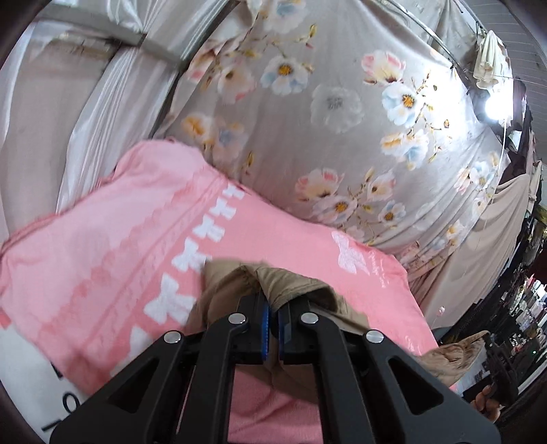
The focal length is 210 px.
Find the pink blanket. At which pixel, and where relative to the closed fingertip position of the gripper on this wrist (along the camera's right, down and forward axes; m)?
(103, 246), offset (-0.376, 0.019, 0.220)

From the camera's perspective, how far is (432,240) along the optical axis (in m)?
1.015

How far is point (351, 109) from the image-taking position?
0.700 meters

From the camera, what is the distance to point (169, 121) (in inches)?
27.06

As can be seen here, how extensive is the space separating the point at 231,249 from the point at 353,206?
665 mm

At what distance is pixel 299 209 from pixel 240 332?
3.102 feet

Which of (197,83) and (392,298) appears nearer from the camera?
(197,83)

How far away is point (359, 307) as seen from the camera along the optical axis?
2.157 feet

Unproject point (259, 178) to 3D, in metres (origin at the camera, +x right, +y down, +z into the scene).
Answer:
(-0.062, -0.196, 0.920)

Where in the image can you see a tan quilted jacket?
[239,283]

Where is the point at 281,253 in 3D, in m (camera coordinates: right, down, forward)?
(0.028, 0.109, 0.720)

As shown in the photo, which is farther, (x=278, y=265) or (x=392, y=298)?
(x=392, y=298)

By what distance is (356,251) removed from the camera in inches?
41.64

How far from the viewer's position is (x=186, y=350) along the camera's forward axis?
0.201ft

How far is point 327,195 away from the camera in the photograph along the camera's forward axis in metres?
0.926

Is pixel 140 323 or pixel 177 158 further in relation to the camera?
pixel 177 158

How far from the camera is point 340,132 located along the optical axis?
75.0 cm

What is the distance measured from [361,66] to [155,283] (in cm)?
96.4

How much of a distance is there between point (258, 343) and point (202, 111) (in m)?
0.880
